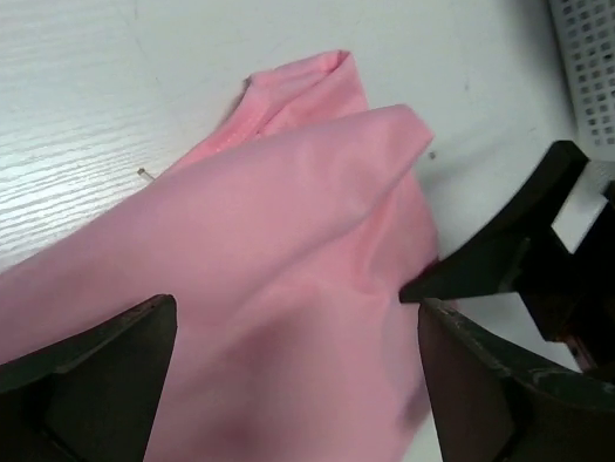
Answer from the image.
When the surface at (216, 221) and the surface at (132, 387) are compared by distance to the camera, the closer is the surface at (132, 387).
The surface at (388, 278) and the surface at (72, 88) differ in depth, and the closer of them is the surface at (72, 88).
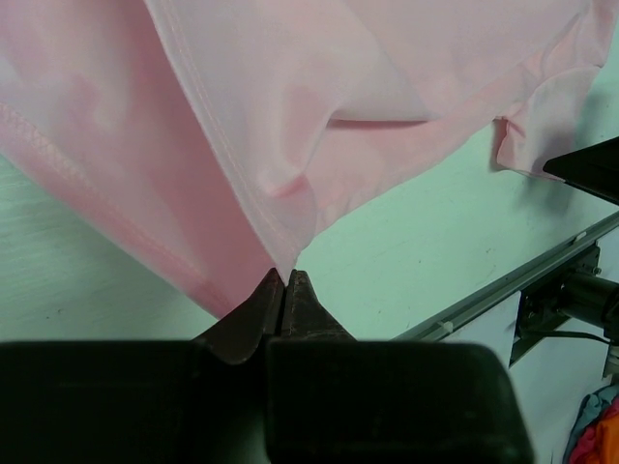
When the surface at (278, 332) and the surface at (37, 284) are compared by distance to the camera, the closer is the surface at (278, 332).
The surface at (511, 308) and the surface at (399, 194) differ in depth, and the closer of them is the surface at (399, 194).
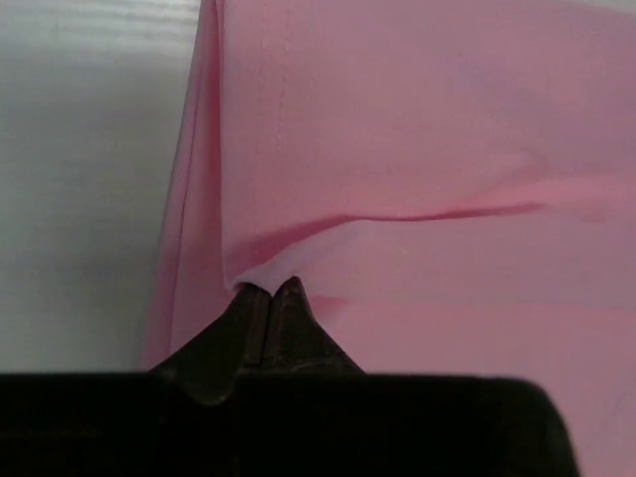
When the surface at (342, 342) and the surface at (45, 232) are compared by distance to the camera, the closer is the surface at (45, 232).
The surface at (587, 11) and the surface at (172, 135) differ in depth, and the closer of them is the surface at (172, 135).
